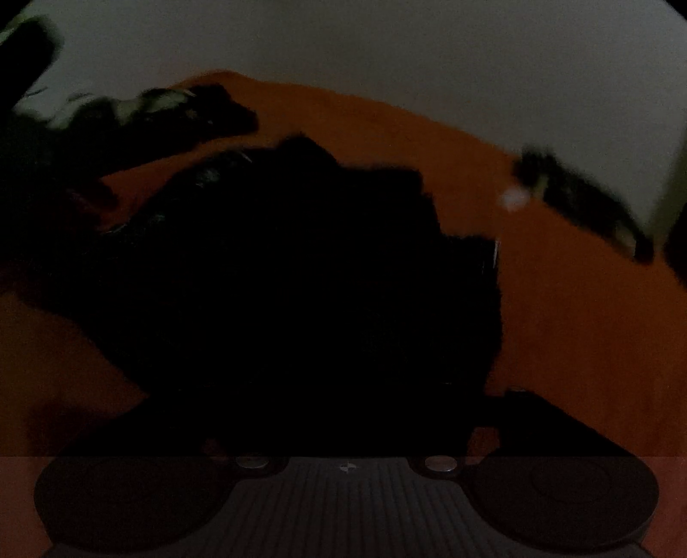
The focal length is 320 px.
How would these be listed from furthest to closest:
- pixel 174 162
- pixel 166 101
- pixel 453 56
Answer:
1. pixel 453 56
2. pixel 166 101
3. pixel 174 162

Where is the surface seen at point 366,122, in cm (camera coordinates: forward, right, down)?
(61.0, 4.4, -37.4)

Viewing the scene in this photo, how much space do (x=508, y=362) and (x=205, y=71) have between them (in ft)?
3.723

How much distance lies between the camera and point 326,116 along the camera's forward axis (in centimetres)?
58.7

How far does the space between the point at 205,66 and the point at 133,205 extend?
2.942 ft

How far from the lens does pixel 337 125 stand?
1.817 feet

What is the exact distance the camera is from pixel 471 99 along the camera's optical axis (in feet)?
2.658

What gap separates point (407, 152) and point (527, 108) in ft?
2.094

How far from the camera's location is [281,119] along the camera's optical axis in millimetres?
524

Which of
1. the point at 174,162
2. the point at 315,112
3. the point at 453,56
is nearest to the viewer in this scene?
the point at 174,162

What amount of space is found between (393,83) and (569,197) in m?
0.698

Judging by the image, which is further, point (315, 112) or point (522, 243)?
point (315, 112)

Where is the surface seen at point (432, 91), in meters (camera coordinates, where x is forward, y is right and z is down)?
(0.836, 0.274, -0.653)

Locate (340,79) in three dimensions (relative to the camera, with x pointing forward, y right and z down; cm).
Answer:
(89.4, -1.9, -73.1)

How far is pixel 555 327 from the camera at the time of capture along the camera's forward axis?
0.773 feet

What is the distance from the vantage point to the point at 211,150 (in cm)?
37.0

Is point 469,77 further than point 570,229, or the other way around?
point 469,77

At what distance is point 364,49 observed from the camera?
0.812m

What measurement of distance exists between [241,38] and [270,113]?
2.265 ft

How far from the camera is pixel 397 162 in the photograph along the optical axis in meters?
0.439

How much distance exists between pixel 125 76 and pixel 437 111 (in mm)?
931

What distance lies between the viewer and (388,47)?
78.7cm

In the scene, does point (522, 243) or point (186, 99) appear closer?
point (522, 243)
